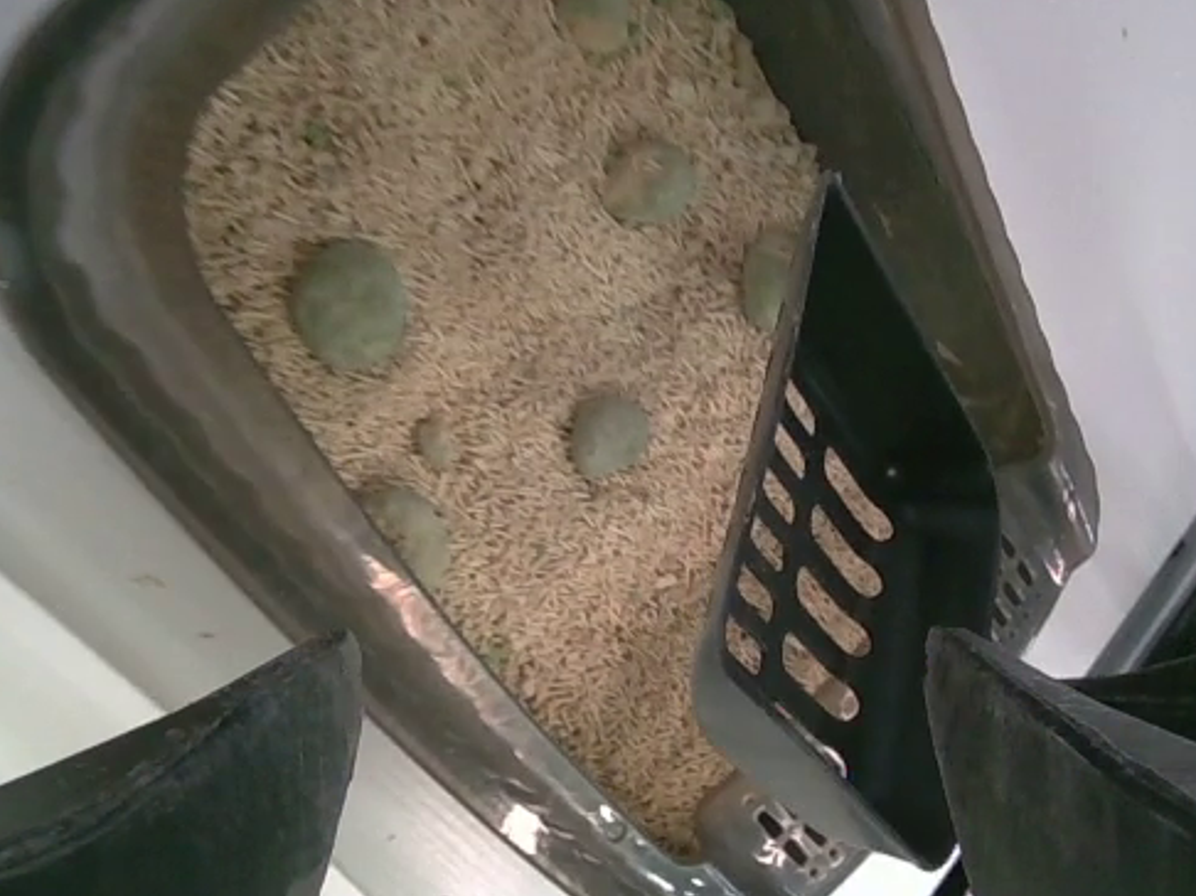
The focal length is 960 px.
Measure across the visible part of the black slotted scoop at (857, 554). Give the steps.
Real span ≈ 10.8 cm
Endpoints: (812, 826), (900, 297)
Apparent span = √((900 - 812)² + (826 - 297)²) = 536 px
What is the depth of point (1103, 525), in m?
0.505
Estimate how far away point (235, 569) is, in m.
0.237
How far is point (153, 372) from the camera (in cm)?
19.8
